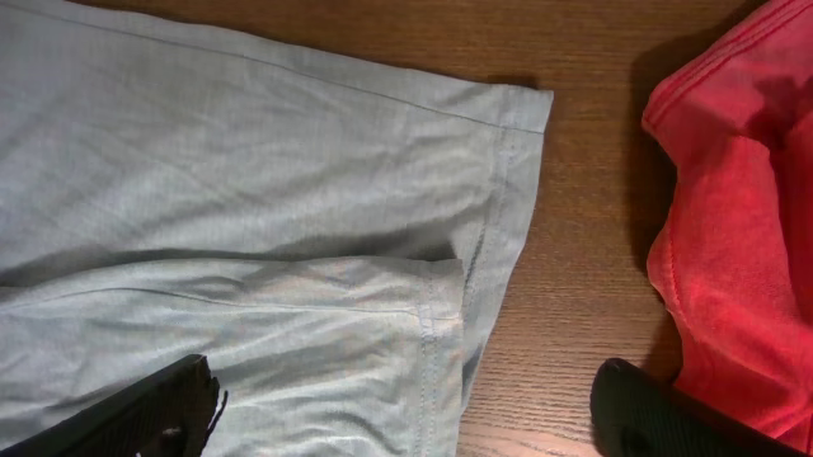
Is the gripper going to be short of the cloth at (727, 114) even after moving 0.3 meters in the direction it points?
No
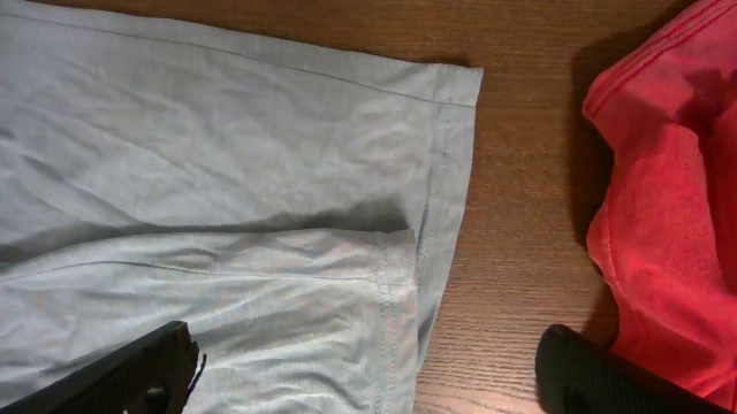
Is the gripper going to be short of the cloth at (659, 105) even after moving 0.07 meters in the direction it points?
Yes
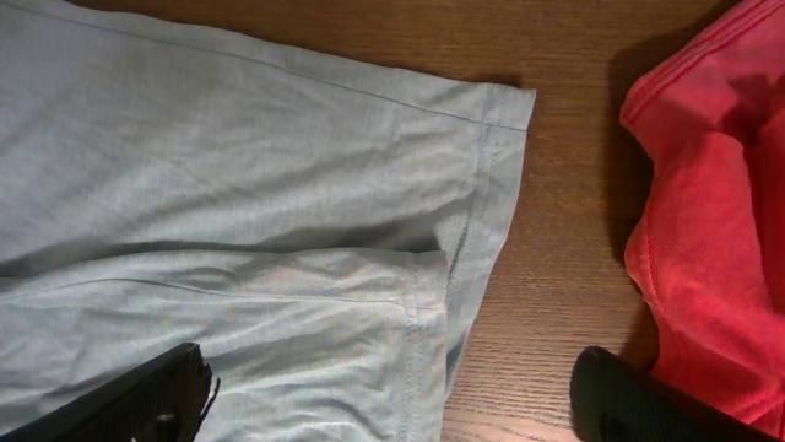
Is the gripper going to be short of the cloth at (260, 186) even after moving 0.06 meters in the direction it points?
Yes
